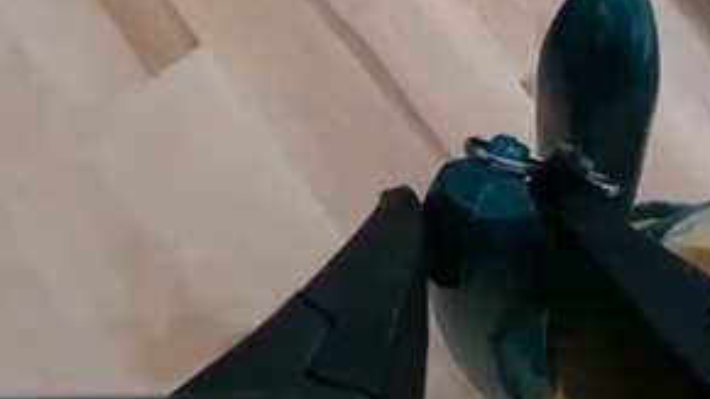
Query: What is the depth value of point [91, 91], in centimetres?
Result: 30.3 centimetres
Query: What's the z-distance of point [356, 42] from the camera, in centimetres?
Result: 30.5 centimetres
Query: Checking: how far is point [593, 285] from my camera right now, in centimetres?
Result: 8.3 centimetres
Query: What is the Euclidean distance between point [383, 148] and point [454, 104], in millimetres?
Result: 32 millimetres
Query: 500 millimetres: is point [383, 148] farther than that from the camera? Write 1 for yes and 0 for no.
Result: 0
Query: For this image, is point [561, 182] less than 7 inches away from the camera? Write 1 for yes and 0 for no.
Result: 1
